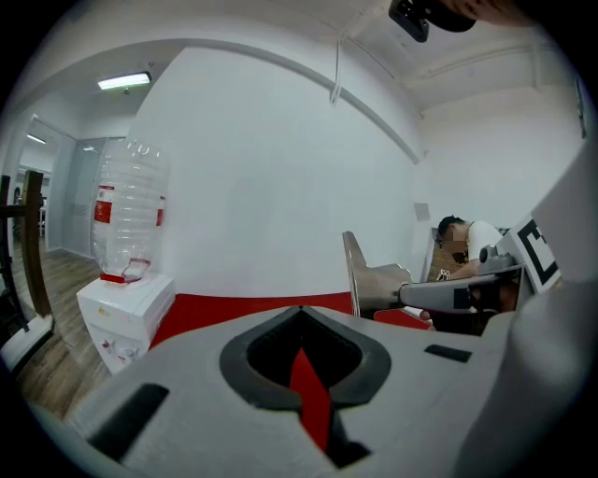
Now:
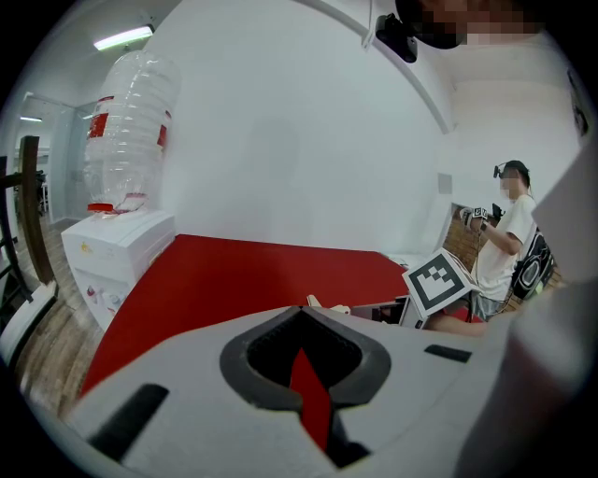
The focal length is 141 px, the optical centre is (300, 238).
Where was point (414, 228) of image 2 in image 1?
[397, 259]
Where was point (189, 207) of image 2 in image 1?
[186, 271]
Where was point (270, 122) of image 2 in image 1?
[250, 194]
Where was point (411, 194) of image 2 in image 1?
[388, 230]
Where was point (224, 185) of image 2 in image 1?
[215, 251]
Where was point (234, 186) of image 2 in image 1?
[224, 252]
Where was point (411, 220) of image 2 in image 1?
[392, 253]
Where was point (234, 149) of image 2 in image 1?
[222, 221]
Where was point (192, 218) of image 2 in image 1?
[189, 280]
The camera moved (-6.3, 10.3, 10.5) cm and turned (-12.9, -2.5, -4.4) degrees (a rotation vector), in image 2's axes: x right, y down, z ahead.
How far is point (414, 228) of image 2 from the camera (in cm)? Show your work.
Same point in image 1: (397, 259)
Lens distortion: too large to triangulate
Depth by eye ≈ 111.6 cm
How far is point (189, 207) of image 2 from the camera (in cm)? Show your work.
Same point in image 1: (186, 271)
Lens distortion: too large to triangulate
Depth by eye ≈ 45.4 cm
